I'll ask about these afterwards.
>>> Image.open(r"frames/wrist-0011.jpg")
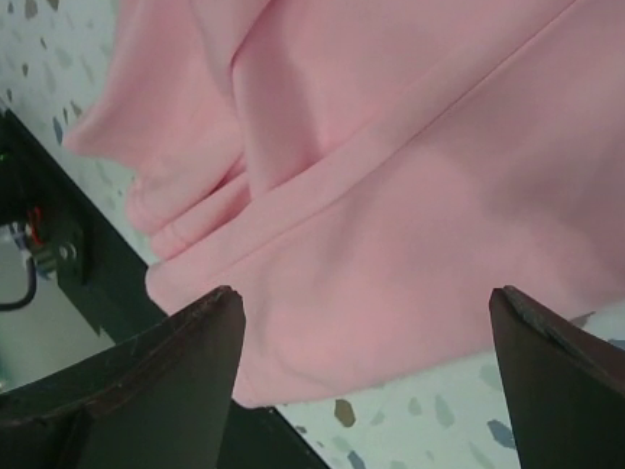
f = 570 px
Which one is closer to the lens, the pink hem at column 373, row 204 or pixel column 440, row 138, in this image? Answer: pixel column 440, row 138
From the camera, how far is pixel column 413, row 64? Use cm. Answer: about 19.2 cm
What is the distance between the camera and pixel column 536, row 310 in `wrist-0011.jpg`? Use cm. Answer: about 11.6 cm
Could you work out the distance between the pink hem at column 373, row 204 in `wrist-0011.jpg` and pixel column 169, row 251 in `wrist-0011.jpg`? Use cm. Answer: about 13.5 cm
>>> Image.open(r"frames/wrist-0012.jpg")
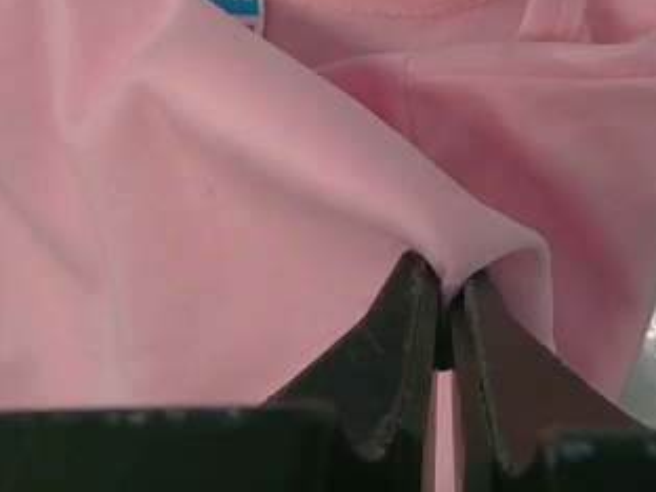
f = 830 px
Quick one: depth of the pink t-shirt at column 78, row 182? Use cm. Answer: about 21.4 cm
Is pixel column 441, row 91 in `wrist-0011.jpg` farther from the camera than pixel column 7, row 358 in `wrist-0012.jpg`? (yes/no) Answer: no
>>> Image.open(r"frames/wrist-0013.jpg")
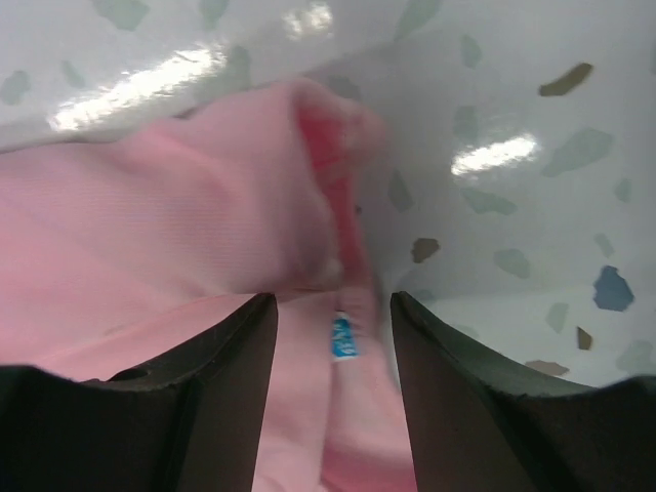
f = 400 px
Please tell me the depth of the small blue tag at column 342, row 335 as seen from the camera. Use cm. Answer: about 16.5 cm
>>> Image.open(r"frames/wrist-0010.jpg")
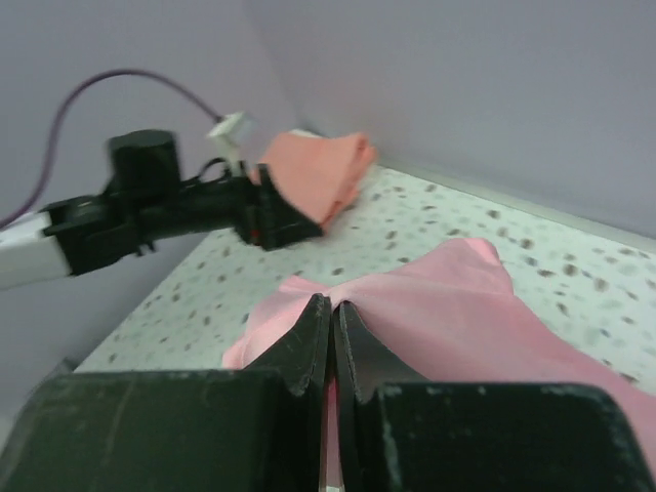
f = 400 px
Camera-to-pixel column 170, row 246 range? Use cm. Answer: about 87.7 cm
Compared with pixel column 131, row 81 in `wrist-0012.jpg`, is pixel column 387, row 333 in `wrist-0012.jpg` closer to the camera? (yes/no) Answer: yes
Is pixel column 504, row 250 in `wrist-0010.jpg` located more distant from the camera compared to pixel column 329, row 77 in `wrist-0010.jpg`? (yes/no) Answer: no
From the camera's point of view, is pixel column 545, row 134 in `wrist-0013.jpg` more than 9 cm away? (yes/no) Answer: yes
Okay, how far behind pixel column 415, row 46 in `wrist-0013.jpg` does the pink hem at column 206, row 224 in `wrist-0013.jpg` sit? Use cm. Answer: about 3.0 cm
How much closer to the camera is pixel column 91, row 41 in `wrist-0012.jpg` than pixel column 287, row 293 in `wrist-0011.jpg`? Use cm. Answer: 9.1 cm
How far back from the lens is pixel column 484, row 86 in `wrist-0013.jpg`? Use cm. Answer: about 11.5 cm
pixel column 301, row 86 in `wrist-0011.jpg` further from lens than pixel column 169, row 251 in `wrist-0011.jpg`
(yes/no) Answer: no
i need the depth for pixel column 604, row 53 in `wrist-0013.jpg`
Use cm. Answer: about 10.9 cm
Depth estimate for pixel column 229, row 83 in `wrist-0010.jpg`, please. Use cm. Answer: about 83.7 cm
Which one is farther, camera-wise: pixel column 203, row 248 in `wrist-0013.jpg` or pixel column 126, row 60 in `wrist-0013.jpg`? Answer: pixel column 203, row 248 in `wrist-0013.jpg`
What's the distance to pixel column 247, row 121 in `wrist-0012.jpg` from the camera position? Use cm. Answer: about 16.6 cm
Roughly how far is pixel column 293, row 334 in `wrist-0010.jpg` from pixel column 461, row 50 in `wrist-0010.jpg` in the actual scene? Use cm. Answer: about 54.7 cm
